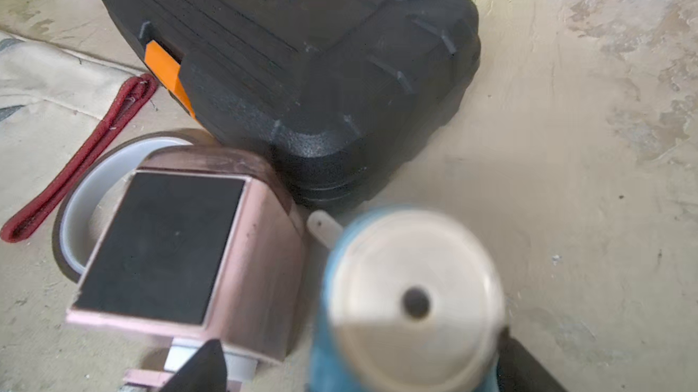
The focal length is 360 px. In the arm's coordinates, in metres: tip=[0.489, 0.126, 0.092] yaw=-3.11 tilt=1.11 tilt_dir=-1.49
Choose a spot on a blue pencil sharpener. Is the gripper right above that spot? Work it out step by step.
Blue pencil sharpener: pixel (402, 308)
Spot straight below the gripper: (360, 360)
Offset right in the picture ≈ 0.011 m
Offset up in the picture ≈ 0.010 m
Picture right, in the arm's axes = (cos(yaw), sin(yaw)) = (cos(-3.11), sin(-3.11)) = (-1.000, -0.032)
Picture up, in the arm's axes = (-sin(yaw), cos(yaw)) = (0.032, -1.000)
Move = offset right * picture right + offset up * picture up = 0.011 * (-1.000, -0.032) + 0.010 * (0.032, -1.000) = (-0.011, -0.010) m
Target = tip + move = (0.489, 0.126) + (-0.011, -0.010) = (0.478, 0.116) m
Distance to move = sqrt((-0.011)^2 + (-0.010)^2) = 0.015 m
Lined up (within 0.02 m)? 0.015 < 0.02, so yes
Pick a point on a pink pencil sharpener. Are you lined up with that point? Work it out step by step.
Pink pencil sharpener: pixel (181, 248)
Spot straight below the gripper: (360, 360)
Offset right in the picture ≈ -0.057 m
Offset up in the picture ≈ 0.029 m
Picture right, in the arm's axes = (cos(yaw), sin(yaw)) = (cos(-3.11), sin(-3.11)) = (-1.000, -0.032)
Picture up, in the arm's axes = (-sin(yaw), cos(yaw)) = (0.032, -1.000)
Move = offset right * picture right + offset up * picture up = -0.057 * (-1.000, -0.032) + 0.029 * (0.032, -1.000) = (0.058, -0.027) m
Target = tip + move = (0.489, 0.126) + (0.058, -0.027) = (0.547, 0.099) m
Distance to move = sqrt(0.058^2 + (-0.027)^2) = 0.064 m
Lined up (within 0.02 m)? 0.064 >= 0.02, so no
